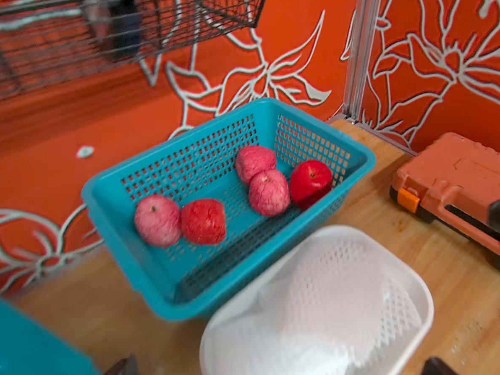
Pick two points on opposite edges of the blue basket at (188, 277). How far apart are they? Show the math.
Actual span: about 35.9 cm
Edges: (122, 270), (311, 116)
Apparent span = sqrt((311 - 122)^2 + (270 - 116)^2) = 244 px
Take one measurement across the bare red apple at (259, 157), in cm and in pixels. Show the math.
Actual span: about 7.1 cm
Edges: (236, 171), (272, 150)
Apparent span = sqrt((272 - 236)^2 + (171 - 150)^2) = 42 px
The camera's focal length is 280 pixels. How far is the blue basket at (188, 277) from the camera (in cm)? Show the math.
Distance from the camera = focal length * actual span / apparent span = 280 * 35.9 / 244 = 41.2 cm
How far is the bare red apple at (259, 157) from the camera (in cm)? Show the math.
Distance from the camera = focal length * actual span / apparent span = 280 * 7.1 / 42 = 47.3 cm
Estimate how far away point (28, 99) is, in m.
0.33
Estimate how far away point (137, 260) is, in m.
0.31
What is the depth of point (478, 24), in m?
0.48
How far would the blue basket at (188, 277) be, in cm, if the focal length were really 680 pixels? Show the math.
Distance from the camera = focal length * actual span / apparent span = 680 * 35.9 / 244 = 100.0 cm
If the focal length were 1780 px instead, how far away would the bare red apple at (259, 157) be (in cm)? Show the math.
Distance from the camera = focal length * actual span / apparent span = 1780 * 7.1 / 42 = 300.9 cm
